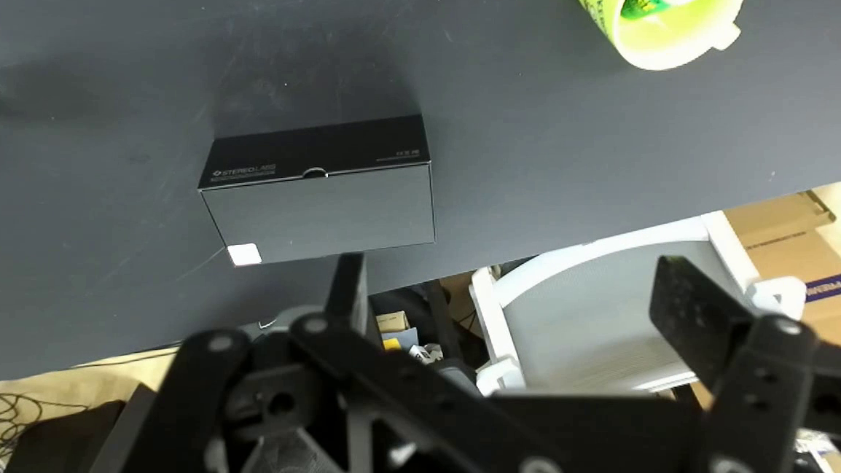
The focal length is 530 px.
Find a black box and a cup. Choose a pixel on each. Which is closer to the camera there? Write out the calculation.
Black box: at (317, 191), depth: about 46.6 cm
Cup: at (660, 40), depth: about 39.7 cm
Depths: 39.7 < 46.6
Answer: cup
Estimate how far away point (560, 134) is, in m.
0.545
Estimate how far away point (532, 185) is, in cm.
58.9
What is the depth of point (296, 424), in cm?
11.6
